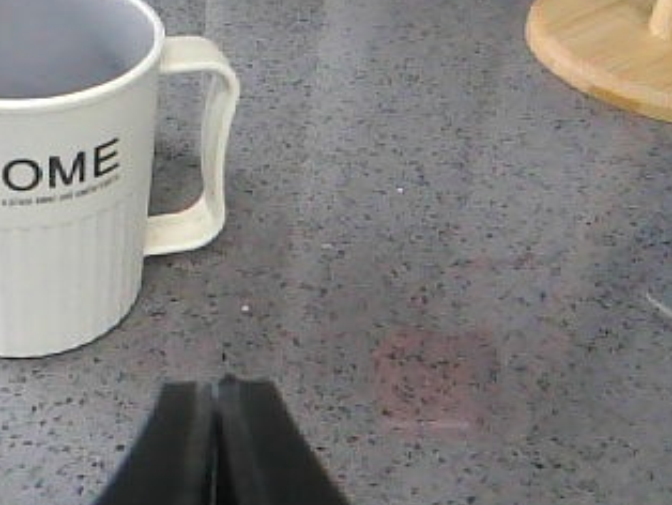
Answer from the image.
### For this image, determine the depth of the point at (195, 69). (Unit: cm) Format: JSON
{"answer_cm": 31}

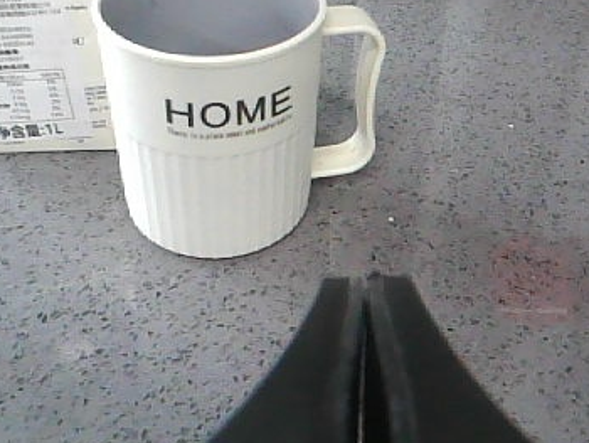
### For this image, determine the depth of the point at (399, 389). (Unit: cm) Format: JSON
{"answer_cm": 8}

